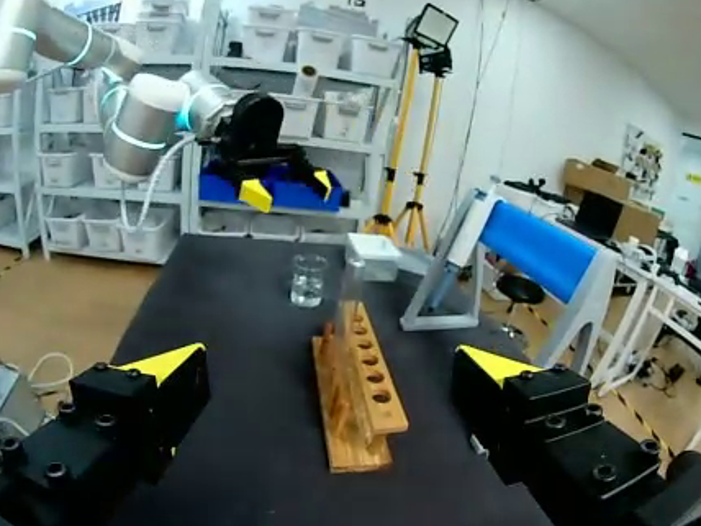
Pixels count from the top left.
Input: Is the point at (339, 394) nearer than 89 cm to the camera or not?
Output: Yes
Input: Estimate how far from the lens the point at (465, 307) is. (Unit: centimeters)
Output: The camera depth at the point at (465, 307) is 73.3 cm.
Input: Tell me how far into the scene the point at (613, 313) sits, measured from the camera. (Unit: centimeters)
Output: The point at (613, 313) appears at a camera distance of 252.2 cm.
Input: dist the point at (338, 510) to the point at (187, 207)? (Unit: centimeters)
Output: The 3D distance between the point at (338, 510) and the point at (187, 207) comes to 197.6 cm.
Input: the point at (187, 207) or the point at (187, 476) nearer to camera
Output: Comparing the point at (187, 207) with the point at (187, 476), the nearer to the camera is the point at (187, 476).
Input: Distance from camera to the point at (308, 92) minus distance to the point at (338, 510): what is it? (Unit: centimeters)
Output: Relative to the camera, the point at (308, 92) is deeper than the point at (338, 510) by 140.6 cm.
